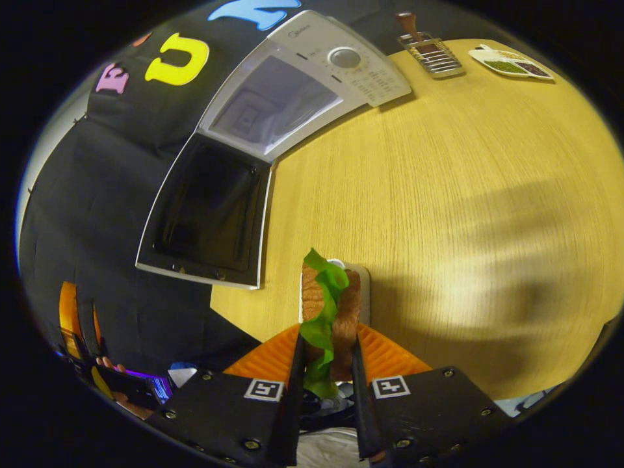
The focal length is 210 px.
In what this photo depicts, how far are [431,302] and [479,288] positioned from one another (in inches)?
1.91

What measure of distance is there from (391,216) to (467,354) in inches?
7.40

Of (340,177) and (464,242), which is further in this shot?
(340,177)

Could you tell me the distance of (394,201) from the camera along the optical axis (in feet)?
0.756

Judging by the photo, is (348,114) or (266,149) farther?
(266,149)

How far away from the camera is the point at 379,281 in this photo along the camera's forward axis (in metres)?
0.215

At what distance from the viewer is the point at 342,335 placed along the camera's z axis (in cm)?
10.9

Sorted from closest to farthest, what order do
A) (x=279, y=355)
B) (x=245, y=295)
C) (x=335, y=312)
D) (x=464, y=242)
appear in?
(x=279, y=355), (x=335, y=312), (x=464, y=242), (x=245, y=295)

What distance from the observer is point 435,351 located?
0.463 ft

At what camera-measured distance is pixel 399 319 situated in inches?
7.14

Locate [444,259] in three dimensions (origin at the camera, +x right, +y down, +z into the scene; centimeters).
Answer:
(12.5, 2.6, 16.8)

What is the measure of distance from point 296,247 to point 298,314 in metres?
0.121

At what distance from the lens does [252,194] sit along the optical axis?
44.6 centimetres

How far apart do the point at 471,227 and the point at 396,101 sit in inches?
10.89

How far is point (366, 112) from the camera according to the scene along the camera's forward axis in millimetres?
317

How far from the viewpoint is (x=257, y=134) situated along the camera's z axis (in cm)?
44.1

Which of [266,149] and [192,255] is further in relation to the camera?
[266,149]

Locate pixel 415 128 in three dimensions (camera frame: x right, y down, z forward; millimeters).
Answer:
(140, -168, 230)

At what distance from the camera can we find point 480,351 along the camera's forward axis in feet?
0.356

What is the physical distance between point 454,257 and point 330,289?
129 mm

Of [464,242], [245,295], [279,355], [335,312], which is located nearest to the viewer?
[279,355]

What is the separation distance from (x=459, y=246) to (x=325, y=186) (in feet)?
0.758

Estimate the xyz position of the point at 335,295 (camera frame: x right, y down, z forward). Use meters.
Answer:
(0.014, 0.042, 0.120)
